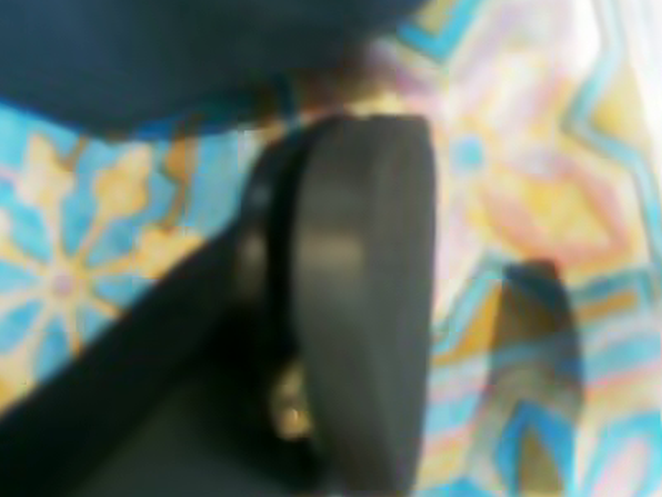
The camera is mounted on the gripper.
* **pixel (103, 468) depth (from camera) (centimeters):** 7.0
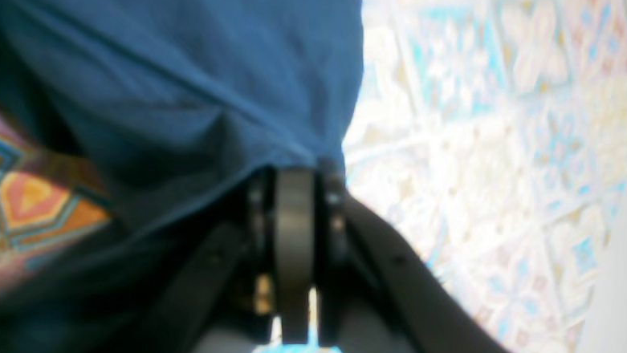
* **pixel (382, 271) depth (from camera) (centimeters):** 7.8
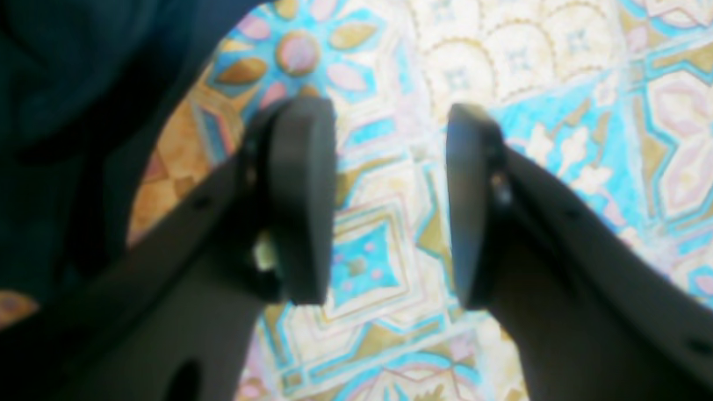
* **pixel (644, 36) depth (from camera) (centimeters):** 20.3
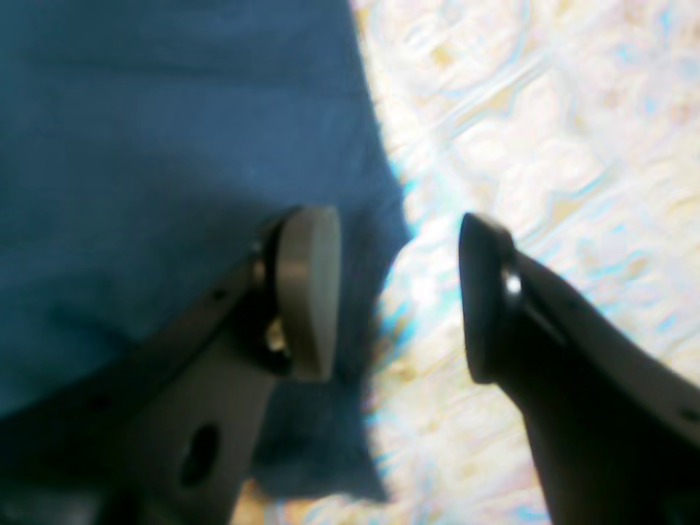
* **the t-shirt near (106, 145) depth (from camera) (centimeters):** 21.4
